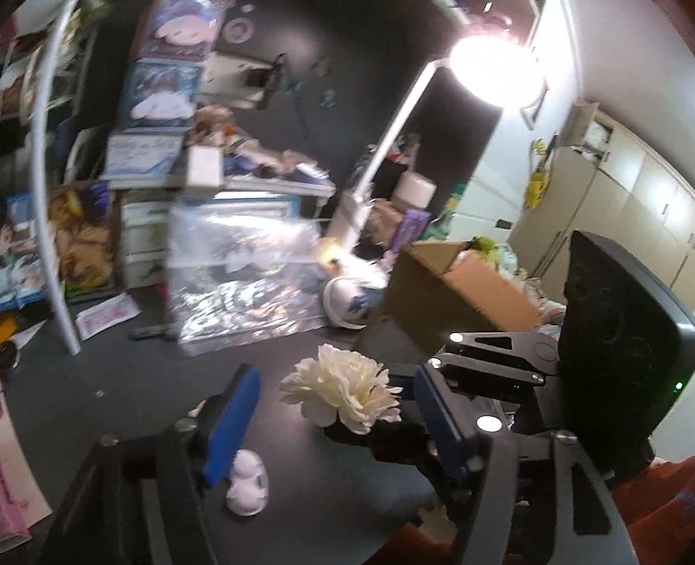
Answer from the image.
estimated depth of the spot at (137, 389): 217 millimeters
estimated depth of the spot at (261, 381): 298 millimeters
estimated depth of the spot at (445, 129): 633 millimeters
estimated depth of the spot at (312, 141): 557 millimeters
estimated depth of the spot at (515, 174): 1520 millimeters
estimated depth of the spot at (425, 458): 107 millimeters
